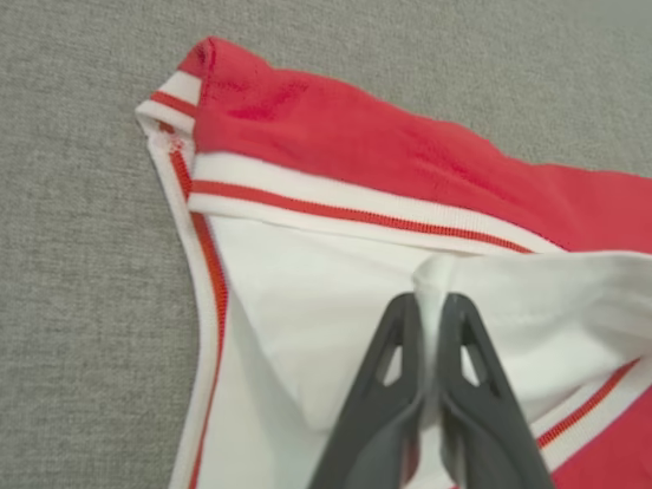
In the actual world, the spot at pixel 175,406 is how far from the spot at pixel 391,248?
a. 7.4 cm b. 12.1 cm
Answer: a
Estimate how far from the lens the spot at pixel 354,230 is.
a. 17.2 cm b. 29.1 cm
Answer: a
What's the range from the camera to the spot at pixel 371,7?
a. 24.7 cm b. 16.3 cm c. 7.0 cm d. 10.7 cm
Answer: a
Let me know the depth of the spot at pixel 307,382.
a. 6.9 cm b. 14.7 cm
Answer: b
Can you tell me whether the spot at pixel 391,248 or the spot at pixel 28,297 is closer to the camera?
a. the spot at pixel 391,248 b. the spot at pixel 28,297
Answer: b
Looking at this photo, what's the depth of the spot at pixel 175,406?
a. 8.4 cm b. 4.9 cm c. 24.9 cm d. 14.5 cm
Answer: d
